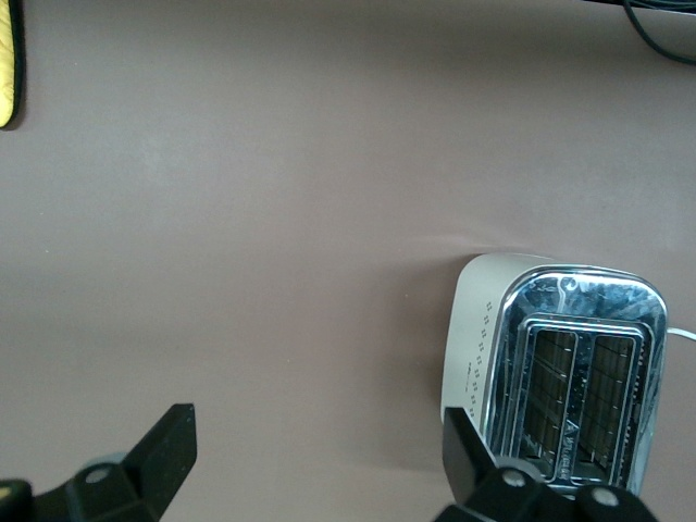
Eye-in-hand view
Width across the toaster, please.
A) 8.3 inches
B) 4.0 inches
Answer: A)
